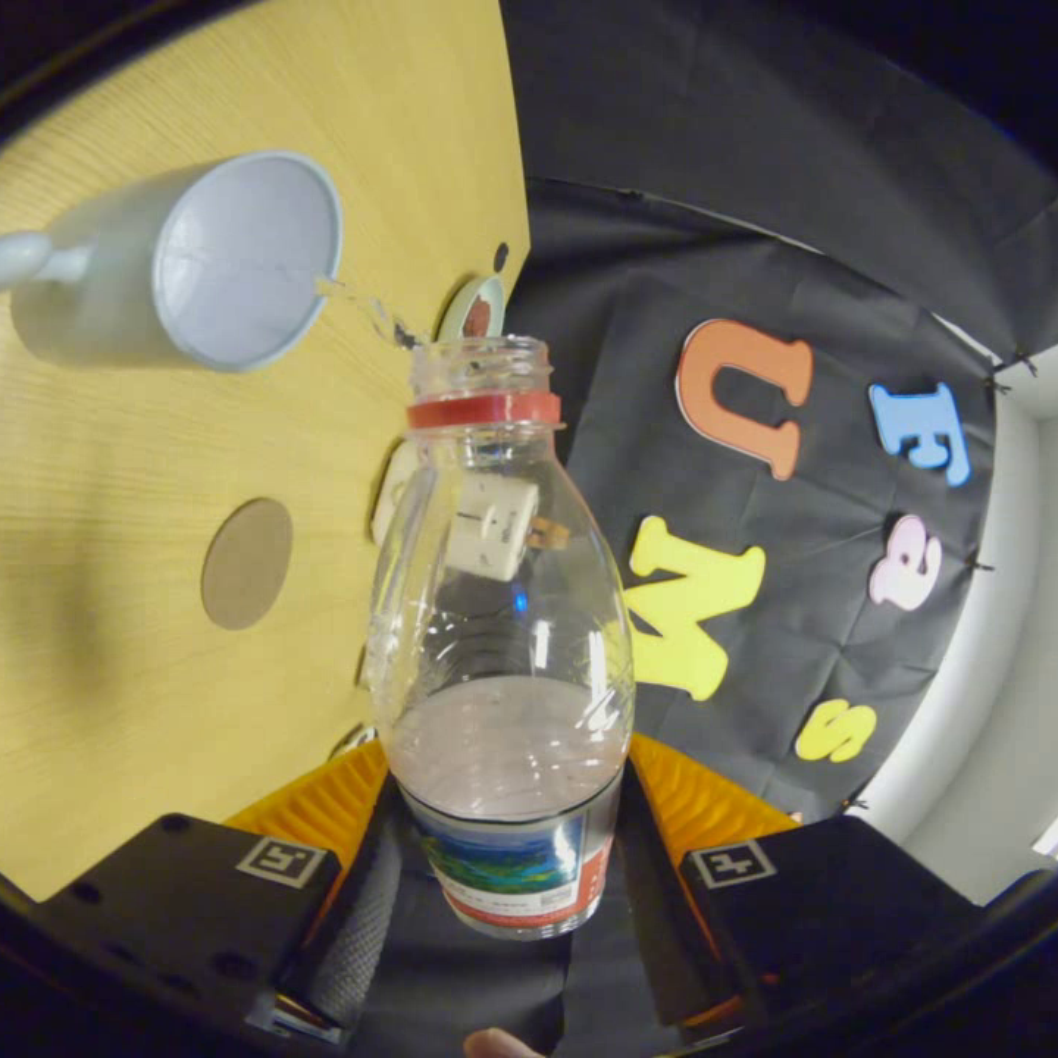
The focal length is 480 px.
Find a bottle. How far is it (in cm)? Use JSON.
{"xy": [501, 685], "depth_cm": 8.9}
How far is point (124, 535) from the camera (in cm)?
18.7
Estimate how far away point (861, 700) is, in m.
0.875
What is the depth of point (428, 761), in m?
0.093
